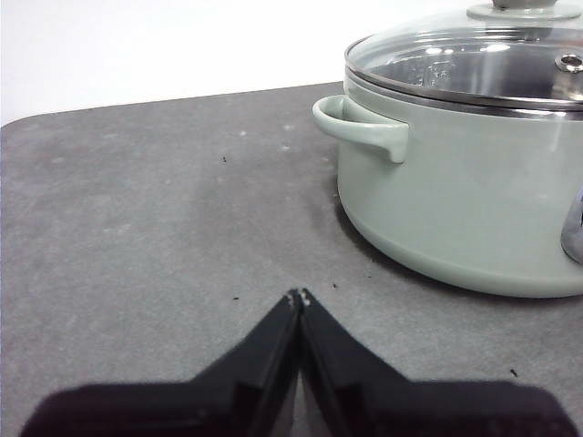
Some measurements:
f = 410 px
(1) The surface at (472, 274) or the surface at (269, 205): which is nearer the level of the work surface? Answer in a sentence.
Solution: Of the surface at (472, 274) and the surface at (269, 205), the surface at (269, 205) is lower.
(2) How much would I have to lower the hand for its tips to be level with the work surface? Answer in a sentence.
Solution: The fingertips are 4.5in off the work surface.
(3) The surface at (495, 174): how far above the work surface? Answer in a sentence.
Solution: Relative to the work surface, the height of the surface at (495, 174) is 4.1in.
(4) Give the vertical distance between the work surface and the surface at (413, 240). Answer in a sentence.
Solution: Relative to the work surface, the height of the surface at (413, 240) is 1.8in.
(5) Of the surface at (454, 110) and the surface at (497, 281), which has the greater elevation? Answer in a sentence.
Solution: The one that's higher is the surface at (454, 110).
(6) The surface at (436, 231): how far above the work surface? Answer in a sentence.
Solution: Relative to the work surface, the height of the surface at (436, 231) is 2.3in.
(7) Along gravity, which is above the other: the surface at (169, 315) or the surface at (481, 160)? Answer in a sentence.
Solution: Of the surface at (169, 315) and the surface at (481, 160), the surface at (481, 160) is higher.
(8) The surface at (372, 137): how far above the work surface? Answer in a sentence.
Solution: Measured up from the work surface, the surface at (372, 137) is at 4.6in.
